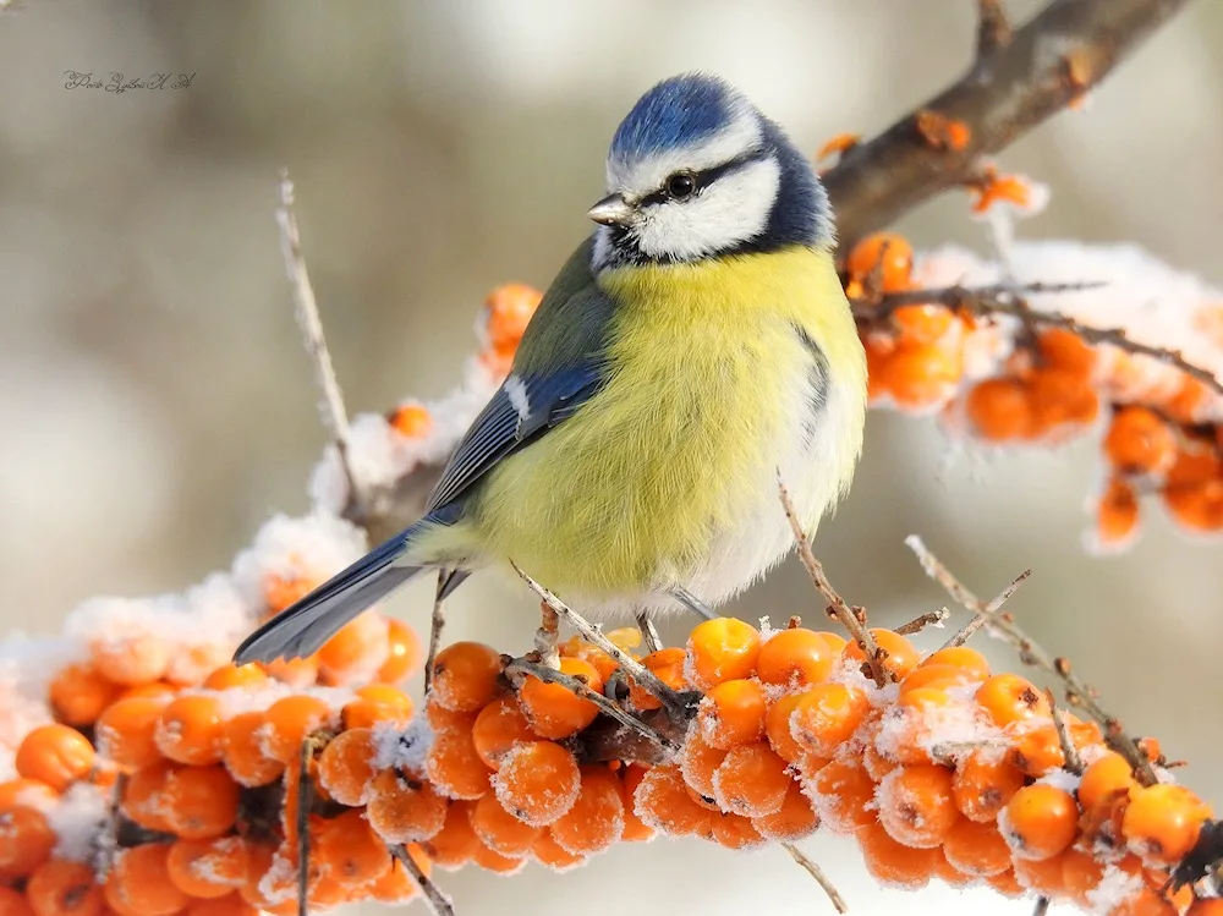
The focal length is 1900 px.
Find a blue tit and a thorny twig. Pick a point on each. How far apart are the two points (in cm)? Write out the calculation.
Blue tit: at (651, 387), depth ~ 29.7 cm
Thorny twig: at (313, 330), depth ~ 29.0 cm
Gap across the image ~ 5.2 cm
Depth gap = 29.7 - 29.0 = 0.7 cm
Straight-line distance = sqrt(gap across the image**2 + depth gap**2) = sqrt(5.2**2 + 0.7**2) = 5.2 cm
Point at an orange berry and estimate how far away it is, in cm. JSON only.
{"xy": [592, 815], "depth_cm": 23.6}
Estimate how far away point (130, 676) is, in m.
0.275
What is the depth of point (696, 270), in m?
0.310
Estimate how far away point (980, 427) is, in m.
0.328
